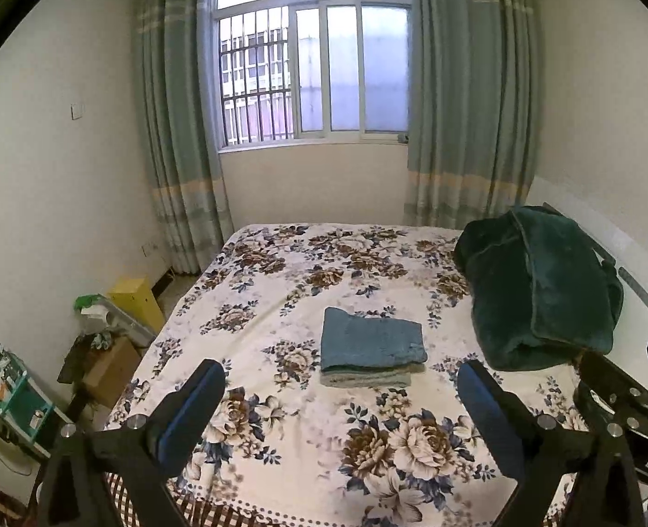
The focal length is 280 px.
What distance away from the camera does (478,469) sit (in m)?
0.51

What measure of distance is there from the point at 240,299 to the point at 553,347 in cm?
125.0

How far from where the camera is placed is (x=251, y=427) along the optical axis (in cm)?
68.3

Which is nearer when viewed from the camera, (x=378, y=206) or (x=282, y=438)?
(x=282, y=438)

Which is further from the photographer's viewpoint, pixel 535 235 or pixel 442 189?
pixel 442 189

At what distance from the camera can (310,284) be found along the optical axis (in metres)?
1.25

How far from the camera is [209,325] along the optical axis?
1.06m

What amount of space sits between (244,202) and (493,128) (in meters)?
1.78

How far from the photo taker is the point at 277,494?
20.25 inches

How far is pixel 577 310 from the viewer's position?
623 millimetres

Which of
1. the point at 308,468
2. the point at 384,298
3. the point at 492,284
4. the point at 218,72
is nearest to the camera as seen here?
the point at 308,468

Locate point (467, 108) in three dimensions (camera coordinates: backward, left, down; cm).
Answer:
(-137.6, -85.3, -95.6)

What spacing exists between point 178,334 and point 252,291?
0.38 meters

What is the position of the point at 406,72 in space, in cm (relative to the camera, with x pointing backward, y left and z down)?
(-150.8, -52.0, -127.0)

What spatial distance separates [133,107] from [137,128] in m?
0.18

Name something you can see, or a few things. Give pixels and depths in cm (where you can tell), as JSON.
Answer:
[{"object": "bed", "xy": [291, 464], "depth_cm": 58.8}, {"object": "cluttered shelf", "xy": [12, 395]}]

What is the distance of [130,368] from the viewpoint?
1.32m

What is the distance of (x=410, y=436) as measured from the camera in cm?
64.4
